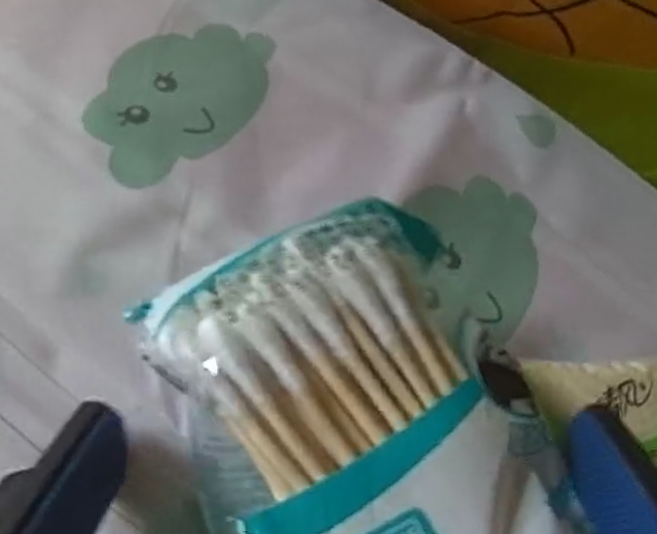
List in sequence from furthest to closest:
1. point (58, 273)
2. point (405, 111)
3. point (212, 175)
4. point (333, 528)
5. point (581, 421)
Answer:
1. point (405, 111)
2. point (212, 175)
3. point (58, 273)
4. point (581, 421)
5. point (333, 528)

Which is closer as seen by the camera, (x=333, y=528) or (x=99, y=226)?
(x=333, y=528)

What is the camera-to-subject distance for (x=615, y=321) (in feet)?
0.548

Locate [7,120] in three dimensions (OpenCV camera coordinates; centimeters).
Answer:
(-8.6, -3.8, 14.5)

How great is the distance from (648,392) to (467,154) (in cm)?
8.8

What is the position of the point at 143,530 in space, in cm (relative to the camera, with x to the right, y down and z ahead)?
(-3.7, 5.3, 11.0)

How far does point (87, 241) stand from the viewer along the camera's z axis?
0.136 metres

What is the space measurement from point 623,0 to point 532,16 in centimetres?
3.1

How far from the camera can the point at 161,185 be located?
14.8 cm

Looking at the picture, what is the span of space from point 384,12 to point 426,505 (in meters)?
0.163

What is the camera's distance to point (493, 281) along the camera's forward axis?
0.531ft

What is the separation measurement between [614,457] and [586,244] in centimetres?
10.3

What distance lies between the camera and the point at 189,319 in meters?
0.100

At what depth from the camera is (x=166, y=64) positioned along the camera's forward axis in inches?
6.58

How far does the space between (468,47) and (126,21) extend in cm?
11.2

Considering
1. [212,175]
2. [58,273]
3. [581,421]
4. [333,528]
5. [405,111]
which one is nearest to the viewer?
[333,528]

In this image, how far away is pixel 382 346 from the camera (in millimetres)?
99

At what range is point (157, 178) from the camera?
0.149 m

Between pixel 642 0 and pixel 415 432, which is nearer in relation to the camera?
pixel 415 432

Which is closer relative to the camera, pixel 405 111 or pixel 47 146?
pixel 47 146

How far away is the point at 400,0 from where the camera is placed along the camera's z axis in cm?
18.8

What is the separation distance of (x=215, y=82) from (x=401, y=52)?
0.202ft

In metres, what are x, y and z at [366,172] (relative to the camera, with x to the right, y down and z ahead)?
(0.010, -0.026, 0.167)
